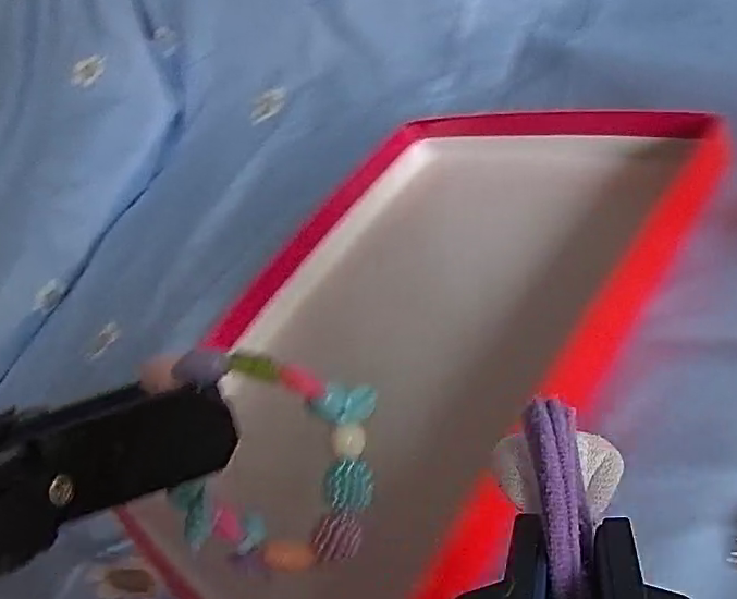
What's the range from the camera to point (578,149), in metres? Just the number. 0.333
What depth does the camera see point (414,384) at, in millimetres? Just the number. 283
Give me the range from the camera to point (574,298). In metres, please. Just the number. 0.264
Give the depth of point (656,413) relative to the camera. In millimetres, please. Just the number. 202
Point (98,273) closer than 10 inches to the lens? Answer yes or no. No.
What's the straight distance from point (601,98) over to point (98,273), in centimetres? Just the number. 58.8
